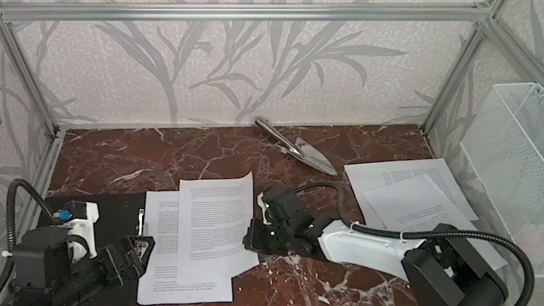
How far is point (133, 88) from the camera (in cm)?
117.3
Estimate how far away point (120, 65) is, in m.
1.104
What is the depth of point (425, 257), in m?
0.498
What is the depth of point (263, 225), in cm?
85.1
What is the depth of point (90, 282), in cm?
57.9
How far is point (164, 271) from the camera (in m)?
0.934
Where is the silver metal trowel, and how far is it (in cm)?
(298, 148), 117.7 cm
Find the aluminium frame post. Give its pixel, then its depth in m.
(41, 105), 1.174 m
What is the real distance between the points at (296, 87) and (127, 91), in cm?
50.3
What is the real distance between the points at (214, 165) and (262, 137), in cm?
18.6
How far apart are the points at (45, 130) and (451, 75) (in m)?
1.218
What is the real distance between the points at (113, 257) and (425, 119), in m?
1.083
